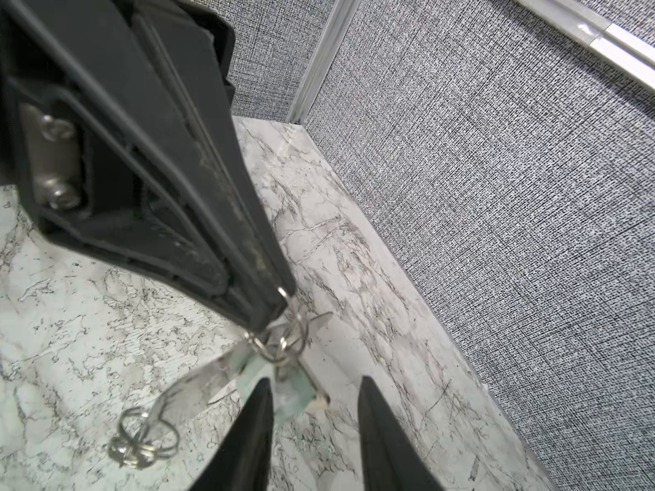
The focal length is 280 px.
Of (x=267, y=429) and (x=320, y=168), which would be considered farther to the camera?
(x=320, y=168)

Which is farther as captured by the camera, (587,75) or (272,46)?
(272,46)

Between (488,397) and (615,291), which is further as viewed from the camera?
(488,397)

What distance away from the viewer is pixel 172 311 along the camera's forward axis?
350mm

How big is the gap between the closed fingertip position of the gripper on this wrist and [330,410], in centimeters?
33.1

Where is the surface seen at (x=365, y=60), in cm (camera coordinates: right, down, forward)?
(9.5, -43.9, 68.3)

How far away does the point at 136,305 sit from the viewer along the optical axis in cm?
33.3

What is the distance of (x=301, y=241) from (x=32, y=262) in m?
0.373

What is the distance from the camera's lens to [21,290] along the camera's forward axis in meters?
0.284

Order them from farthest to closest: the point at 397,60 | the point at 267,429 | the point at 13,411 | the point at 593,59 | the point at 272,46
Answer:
the point at 272,46
the point at 397,60
the point at 593,59
the point at 13,411
the point at 267,429

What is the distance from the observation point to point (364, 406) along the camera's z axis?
0.083 meters

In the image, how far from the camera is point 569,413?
513mm

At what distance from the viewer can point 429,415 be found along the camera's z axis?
0.460 meters

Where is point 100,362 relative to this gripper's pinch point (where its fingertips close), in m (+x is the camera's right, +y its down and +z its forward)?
(-0.236, 0.069, 0.191)

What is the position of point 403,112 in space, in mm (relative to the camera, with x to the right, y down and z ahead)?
(177, -293, 639)

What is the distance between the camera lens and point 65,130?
0.209 ft

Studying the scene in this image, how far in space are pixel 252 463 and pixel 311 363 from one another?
0.357 m

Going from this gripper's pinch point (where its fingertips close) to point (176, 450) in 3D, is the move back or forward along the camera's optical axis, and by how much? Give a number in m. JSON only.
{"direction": "forward", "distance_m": 0.184}

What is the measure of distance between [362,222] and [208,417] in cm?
49.2

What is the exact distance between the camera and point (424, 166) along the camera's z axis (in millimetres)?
627

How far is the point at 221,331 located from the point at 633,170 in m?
0.624

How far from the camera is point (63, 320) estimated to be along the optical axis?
28.9 centimetres

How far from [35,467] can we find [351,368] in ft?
1.149

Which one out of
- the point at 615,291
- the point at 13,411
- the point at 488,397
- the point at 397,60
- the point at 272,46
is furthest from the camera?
the point at 272,46

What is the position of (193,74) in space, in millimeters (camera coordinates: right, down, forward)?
(-35, -42, 70)

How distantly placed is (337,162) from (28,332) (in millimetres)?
682

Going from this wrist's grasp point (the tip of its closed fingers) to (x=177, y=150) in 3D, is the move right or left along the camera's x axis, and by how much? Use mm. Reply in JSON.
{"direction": "left", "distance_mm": 28}
